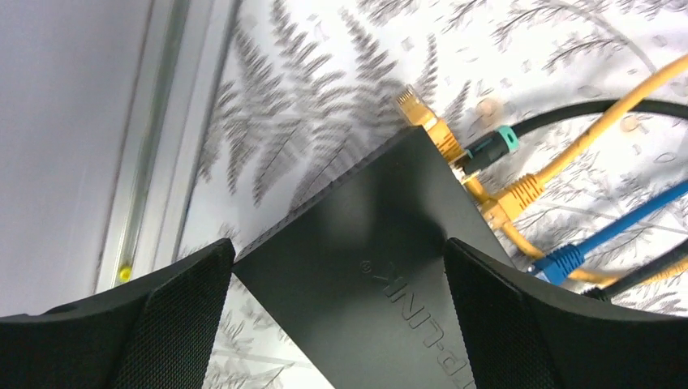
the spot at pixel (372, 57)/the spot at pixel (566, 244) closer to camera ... the spot at pixel (372, 57)
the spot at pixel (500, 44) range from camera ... 16.5 centimeters
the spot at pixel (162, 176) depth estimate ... 16.0 centimeters
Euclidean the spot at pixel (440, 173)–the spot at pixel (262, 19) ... 10.3 centimeters
